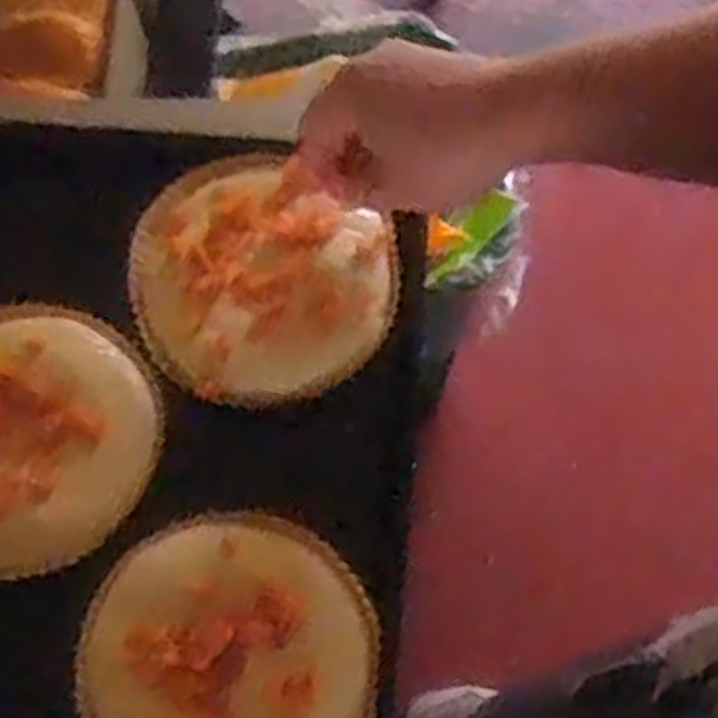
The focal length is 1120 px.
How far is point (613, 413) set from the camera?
1.416 m

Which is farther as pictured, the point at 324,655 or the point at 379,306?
the point at 379,306

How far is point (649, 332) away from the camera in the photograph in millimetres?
1376

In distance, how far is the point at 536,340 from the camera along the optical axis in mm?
1390

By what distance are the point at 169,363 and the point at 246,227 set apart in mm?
93

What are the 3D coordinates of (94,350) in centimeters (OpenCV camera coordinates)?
(-14.7, -0.5, 62.0)

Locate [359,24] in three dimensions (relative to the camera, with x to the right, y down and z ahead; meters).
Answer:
(0.001, -0.380, 1.309)

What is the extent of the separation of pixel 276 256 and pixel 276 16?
3.801 ft

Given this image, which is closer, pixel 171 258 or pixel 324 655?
pixel 324 655

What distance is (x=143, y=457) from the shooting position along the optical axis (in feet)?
1.952

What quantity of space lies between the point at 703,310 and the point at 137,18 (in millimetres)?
741

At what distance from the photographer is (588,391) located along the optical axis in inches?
55.65

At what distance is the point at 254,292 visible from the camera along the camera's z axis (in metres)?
0.629

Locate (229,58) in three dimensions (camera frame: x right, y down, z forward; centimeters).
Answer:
(-14.4, -33.0, 125.8)

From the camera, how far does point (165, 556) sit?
578mm

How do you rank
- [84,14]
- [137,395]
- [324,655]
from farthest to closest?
1. [84,14]
2. [137,395]
3. [324,655]

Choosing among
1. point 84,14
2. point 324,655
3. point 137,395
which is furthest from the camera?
point 84,14

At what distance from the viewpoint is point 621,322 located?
1375 millimetres

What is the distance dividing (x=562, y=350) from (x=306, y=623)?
88.3cm

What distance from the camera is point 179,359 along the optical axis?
2.010ft

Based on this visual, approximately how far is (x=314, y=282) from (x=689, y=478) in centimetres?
93.2

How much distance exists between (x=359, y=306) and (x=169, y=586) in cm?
18.4
